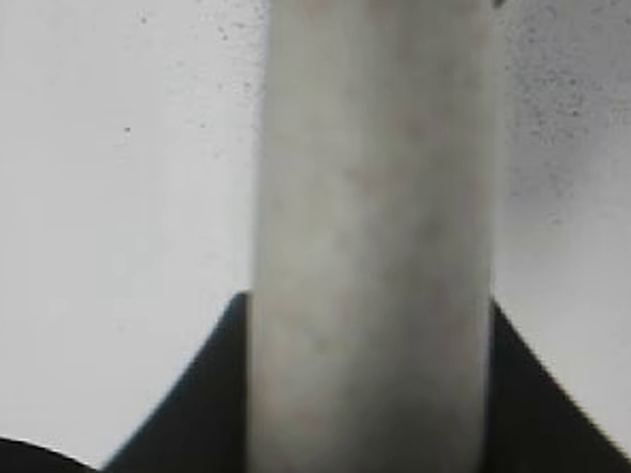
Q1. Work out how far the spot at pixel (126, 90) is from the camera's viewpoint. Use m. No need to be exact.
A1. 0.22

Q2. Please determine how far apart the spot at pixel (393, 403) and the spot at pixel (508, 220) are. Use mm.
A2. 152

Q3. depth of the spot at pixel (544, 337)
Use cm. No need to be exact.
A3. 25

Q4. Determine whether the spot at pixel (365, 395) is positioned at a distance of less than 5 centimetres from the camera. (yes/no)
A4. No.

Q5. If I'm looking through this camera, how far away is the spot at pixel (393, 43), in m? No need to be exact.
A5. 0.08

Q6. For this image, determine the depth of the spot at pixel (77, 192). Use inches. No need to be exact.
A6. 9

